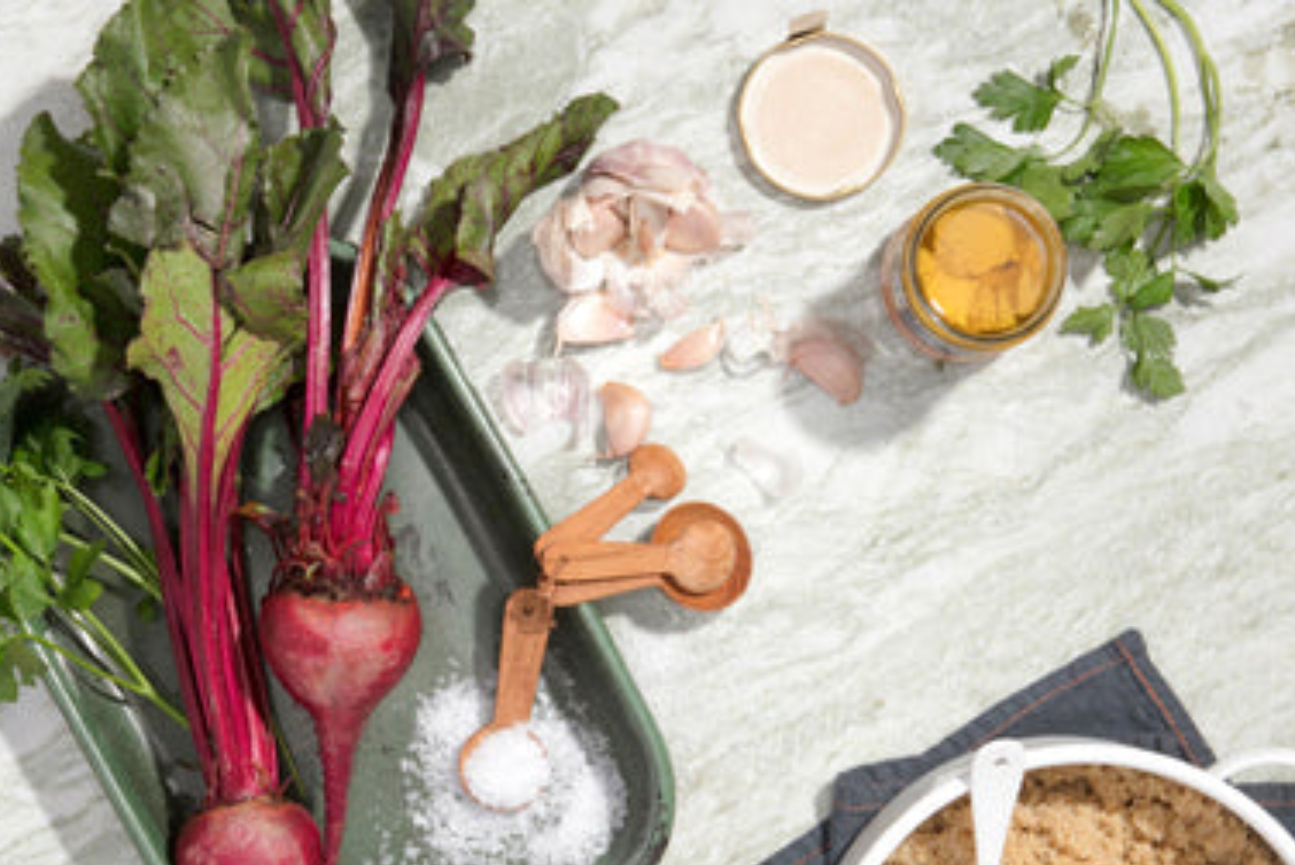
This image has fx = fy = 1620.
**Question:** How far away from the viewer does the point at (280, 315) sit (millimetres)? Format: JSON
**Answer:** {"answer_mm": 584}

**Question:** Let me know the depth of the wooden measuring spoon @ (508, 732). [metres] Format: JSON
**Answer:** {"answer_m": 0.664}

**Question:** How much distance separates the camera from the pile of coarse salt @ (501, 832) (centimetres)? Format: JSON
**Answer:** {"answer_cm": 67.1}

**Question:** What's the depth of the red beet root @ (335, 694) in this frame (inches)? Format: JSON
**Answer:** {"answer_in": 24.8}

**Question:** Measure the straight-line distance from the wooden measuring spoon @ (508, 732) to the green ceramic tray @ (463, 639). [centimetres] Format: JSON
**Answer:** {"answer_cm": 4.4}

